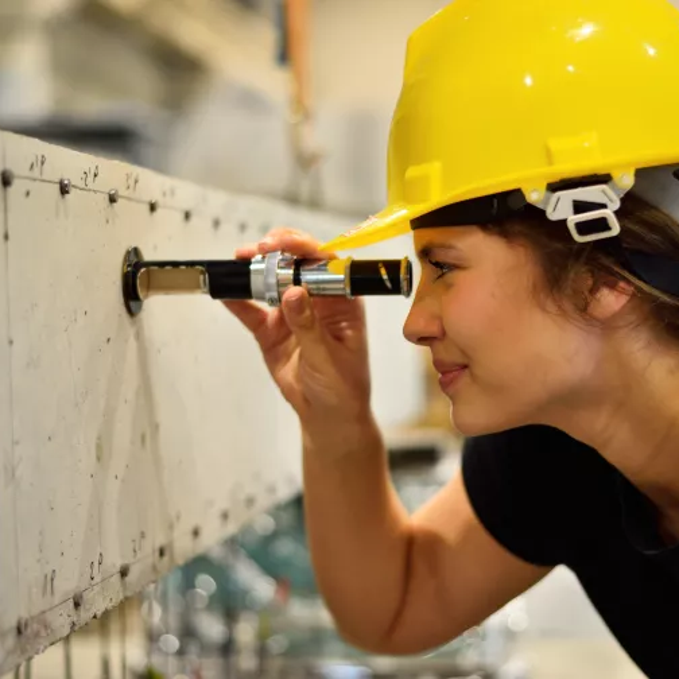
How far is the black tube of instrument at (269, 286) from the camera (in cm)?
105.4
